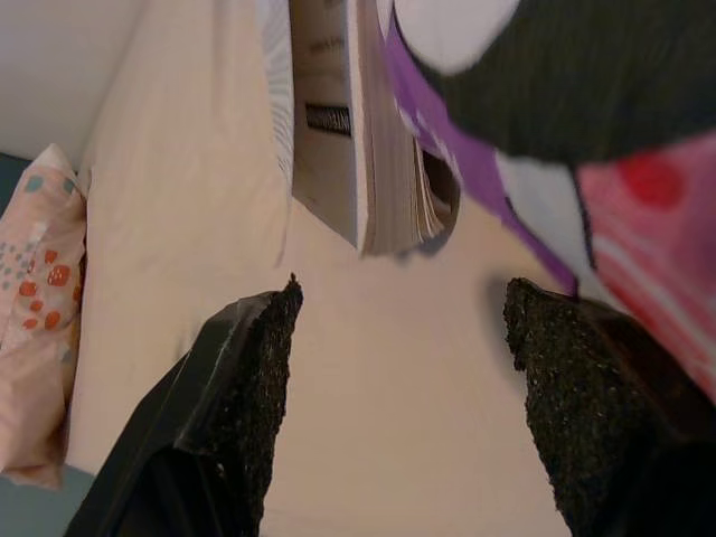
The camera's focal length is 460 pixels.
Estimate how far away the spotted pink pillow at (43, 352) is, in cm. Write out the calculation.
Actual size ≈ 65.7 cm
Opposite edges: (43, 151), (43, 484)
Apparent size = 484 - 151 = 333 px
Depth = focal length × actual size / apparent size = 460 × 65.7 / 333 = 90.8 cm
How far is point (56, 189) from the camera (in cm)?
93.0
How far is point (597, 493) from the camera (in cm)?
6.7
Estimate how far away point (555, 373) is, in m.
0.082
